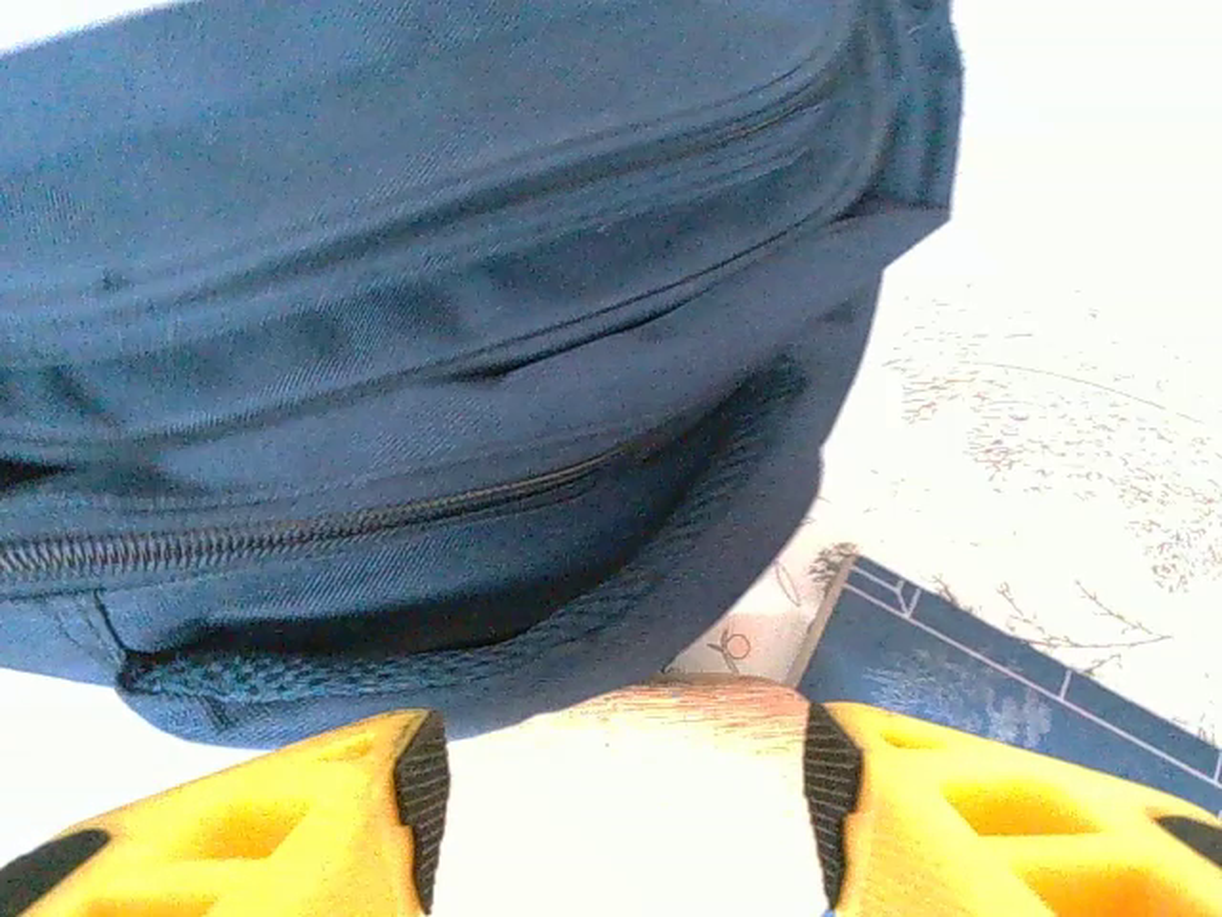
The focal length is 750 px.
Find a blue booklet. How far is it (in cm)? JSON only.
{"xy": [898, 648], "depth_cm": 20.5}
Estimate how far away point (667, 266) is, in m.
0.19
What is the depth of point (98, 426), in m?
0.17
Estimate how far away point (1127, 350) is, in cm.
24.0
